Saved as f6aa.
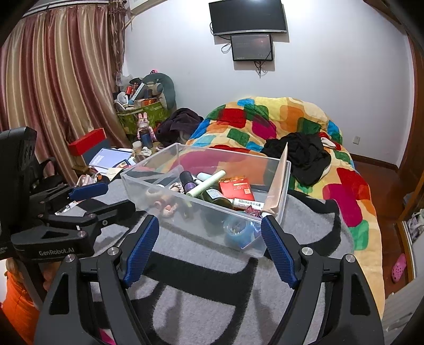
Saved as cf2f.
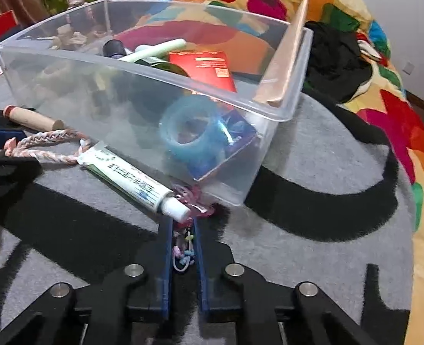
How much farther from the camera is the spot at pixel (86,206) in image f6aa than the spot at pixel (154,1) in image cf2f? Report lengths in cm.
7.8 cm.
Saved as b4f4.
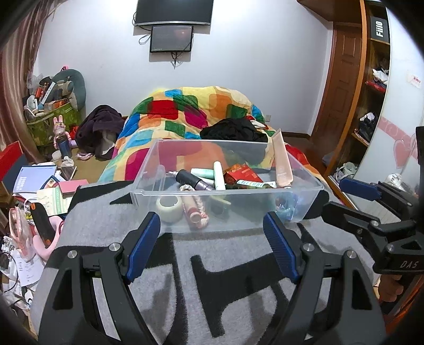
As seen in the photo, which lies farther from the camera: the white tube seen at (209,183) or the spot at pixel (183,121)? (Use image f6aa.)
The spot at pixel (183,121).
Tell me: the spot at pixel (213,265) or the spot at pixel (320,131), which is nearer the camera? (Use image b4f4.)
The spot at pixel (213,265).
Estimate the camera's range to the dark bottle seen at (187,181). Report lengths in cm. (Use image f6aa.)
About 32.2 cm.
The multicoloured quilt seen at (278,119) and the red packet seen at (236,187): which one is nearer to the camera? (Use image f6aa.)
The red packet.
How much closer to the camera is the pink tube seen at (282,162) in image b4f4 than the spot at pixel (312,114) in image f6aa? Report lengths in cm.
42.5 cm.
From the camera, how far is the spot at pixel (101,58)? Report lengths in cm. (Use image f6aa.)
About 126.7 cm.
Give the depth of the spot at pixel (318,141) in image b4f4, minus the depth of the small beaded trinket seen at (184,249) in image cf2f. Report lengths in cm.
191.6 cm.
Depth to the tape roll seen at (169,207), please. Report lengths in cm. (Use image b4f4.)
About 17.4 cm.
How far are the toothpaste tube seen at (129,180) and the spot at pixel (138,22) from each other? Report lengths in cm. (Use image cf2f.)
About 21.7 cm.
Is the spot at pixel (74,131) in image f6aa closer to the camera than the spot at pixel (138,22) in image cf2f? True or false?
False.
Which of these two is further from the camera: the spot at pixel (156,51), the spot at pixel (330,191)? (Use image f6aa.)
The spot at pixel (156,51).
